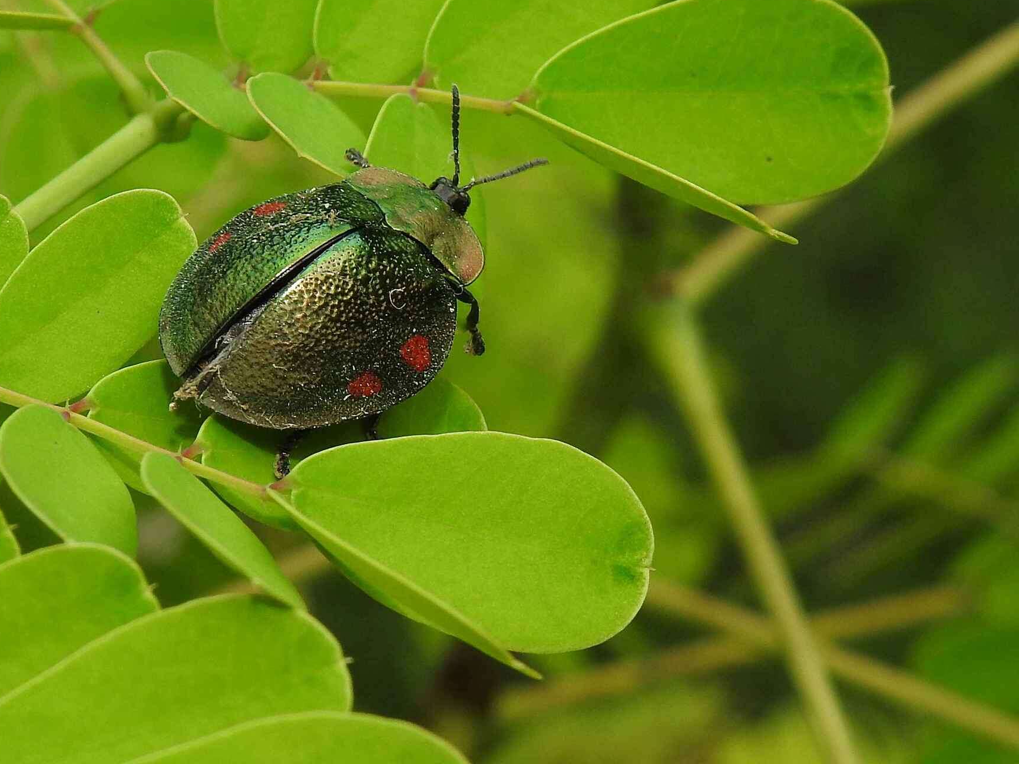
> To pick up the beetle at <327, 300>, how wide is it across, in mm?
8mm.
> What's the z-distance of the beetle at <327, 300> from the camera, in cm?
5.6cm.
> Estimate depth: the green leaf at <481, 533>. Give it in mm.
48mm.
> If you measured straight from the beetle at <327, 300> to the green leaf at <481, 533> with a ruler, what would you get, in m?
0.012m.
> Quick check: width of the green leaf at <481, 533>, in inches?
0.2in.
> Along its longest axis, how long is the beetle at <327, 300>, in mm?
15mm.
